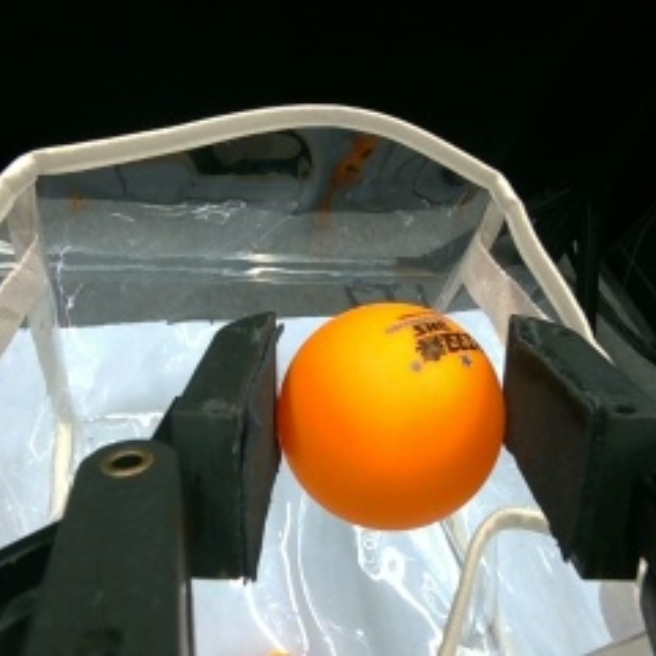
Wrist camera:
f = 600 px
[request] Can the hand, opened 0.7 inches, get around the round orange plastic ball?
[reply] no
